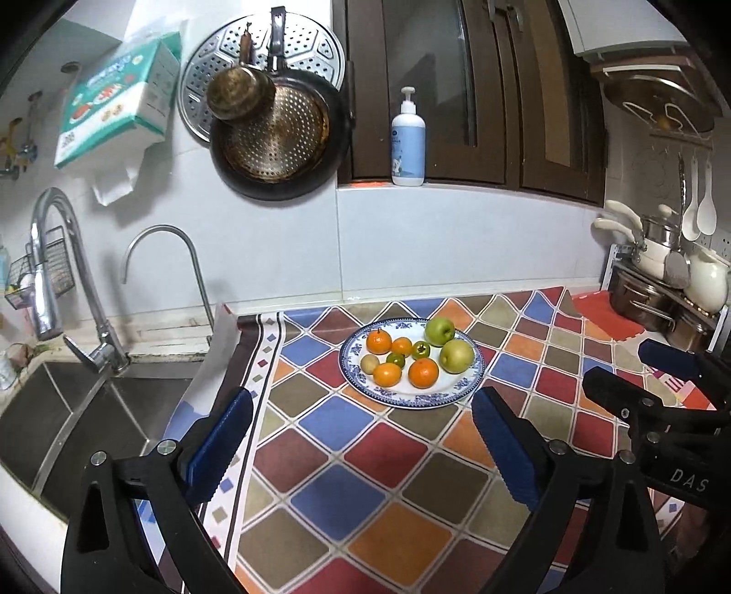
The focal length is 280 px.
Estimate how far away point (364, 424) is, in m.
0.314
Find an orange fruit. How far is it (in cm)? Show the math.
Position in the image: (425, 370)
Opposite edges: (423, 358), (423, 388)
Size in pixels = 388 - 358 = 30 px
True size ≈ 4.0 cm
Depth = focal length * true size / size in pixels = 280 * 4.0 / 30 = 37.3 cm
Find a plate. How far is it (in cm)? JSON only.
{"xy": [450, 388], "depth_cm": 35.1}
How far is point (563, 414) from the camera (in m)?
0.288
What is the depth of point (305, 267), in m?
0.486
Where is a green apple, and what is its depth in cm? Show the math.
Position in the image: (458, 353)
Opposite edges: (446, 371), (466, 342)
Size in pixels = sqrt((466 - 446)^2 + (371 - 342)^2) = 35 px
True size ≈ 4.9 cm
Depth = focal length * true size / size in pixels = 280 * 4.9 / 35 = 39.2 cm
